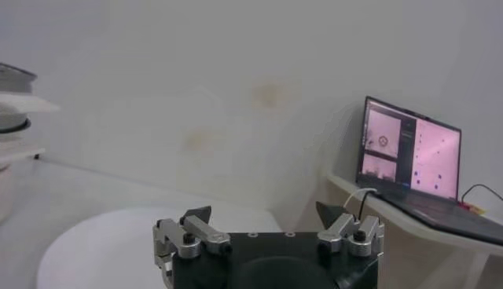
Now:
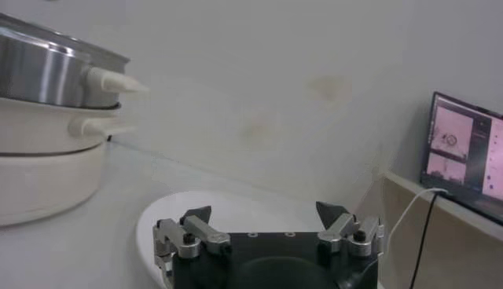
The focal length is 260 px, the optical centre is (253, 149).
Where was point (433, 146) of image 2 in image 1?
[367, 147]
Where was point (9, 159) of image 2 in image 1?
out of view
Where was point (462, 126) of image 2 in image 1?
[392, 127]
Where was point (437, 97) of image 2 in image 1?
[369, 101]
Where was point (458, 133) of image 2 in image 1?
[389, 134]
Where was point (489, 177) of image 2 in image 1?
[416, 173]
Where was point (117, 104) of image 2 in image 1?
[25, 124]
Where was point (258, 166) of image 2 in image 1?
[203, 176]
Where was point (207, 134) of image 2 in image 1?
[148, 147]
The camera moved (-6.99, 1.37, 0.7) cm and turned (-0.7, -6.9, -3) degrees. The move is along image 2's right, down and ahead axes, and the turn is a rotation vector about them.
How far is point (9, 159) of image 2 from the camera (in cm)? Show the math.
In image 1: out of view, so can't triangulate
Depth ≈ 26.4 cm
